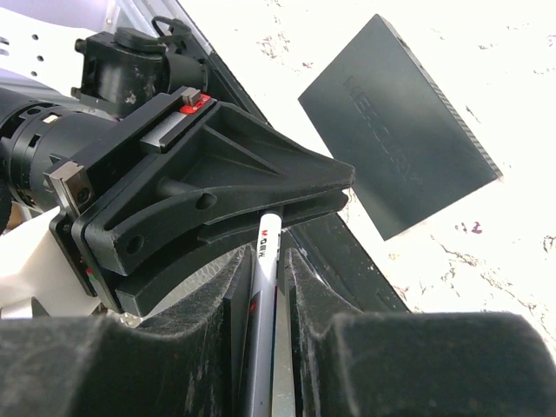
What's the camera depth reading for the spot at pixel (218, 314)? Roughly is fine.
roughly 3 inches
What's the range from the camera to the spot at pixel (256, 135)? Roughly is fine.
roughly 7 inches
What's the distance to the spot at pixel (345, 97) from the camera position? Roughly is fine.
roughly 12 inches
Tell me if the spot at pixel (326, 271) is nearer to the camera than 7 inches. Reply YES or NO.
NO
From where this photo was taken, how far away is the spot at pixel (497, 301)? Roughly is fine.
roughly 10 inches
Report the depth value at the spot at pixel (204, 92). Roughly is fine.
roughly 17 inches
